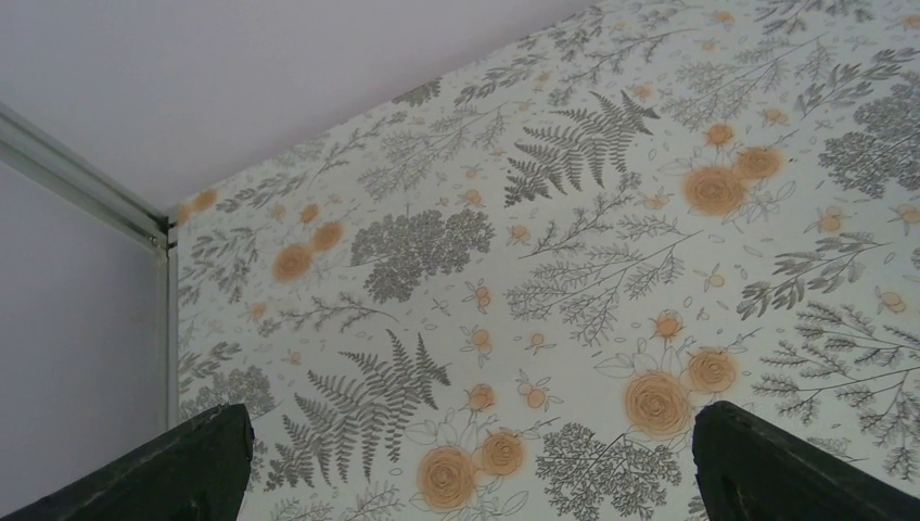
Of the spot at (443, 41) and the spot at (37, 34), the spot at (443, 41) is lower.
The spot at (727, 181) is 0.000 metres above the tabletop.
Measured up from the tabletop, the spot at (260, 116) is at 0.043 metres.
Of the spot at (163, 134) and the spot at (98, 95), the spot at (163, 134) is lower.
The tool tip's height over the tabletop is 0.233 metres.
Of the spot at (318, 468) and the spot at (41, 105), the spot at (318, 468) is lower.
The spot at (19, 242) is 0.107 metres above the tabletop.
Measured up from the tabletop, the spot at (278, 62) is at 0.087 metres.
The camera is 0.330 metres above the tabletop.
